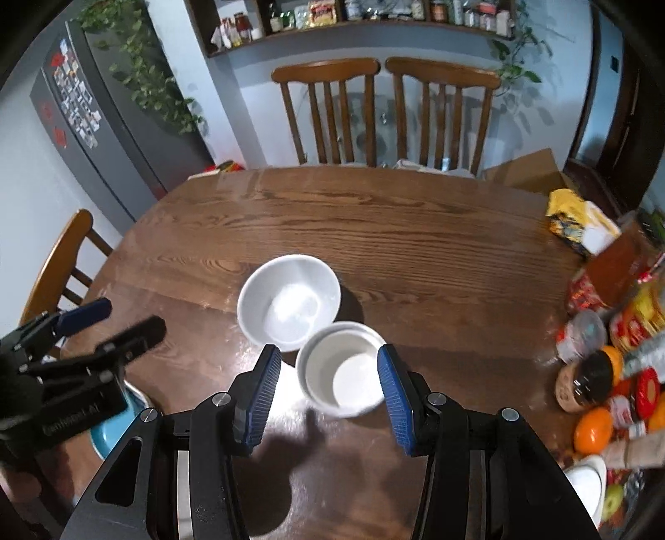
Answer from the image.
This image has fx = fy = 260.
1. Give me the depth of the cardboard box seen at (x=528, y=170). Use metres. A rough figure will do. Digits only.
0.90
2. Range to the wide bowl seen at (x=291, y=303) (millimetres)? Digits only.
319
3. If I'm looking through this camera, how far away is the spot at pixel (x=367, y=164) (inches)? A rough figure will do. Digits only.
42
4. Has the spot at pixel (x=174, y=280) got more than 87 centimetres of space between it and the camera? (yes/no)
no
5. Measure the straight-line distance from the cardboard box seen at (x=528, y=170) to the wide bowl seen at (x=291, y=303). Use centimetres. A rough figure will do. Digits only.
134
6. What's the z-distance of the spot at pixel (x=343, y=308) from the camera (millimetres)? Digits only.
310
